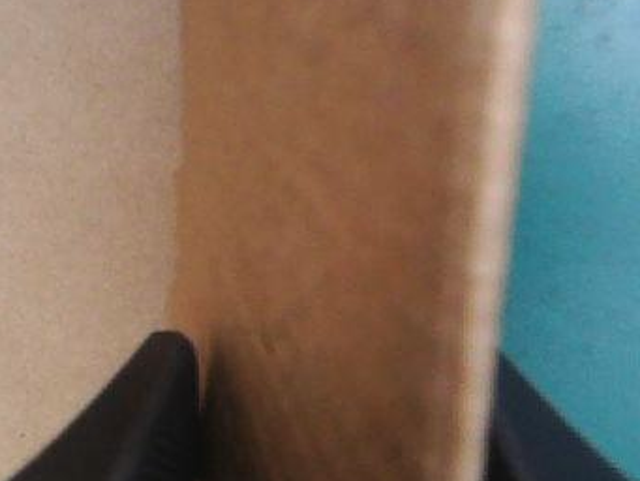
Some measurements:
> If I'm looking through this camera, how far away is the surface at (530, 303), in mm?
Roughly 165 mm
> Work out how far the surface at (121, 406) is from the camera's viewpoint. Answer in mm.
Roughly 98 mm
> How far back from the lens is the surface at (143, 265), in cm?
Roughly 17.1 cm
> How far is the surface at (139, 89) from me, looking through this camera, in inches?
Roughly 6.3 in
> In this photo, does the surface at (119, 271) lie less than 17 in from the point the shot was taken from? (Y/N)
Y
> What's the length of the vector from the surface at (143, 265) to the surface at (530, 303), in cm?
Roughly 7.0 cm
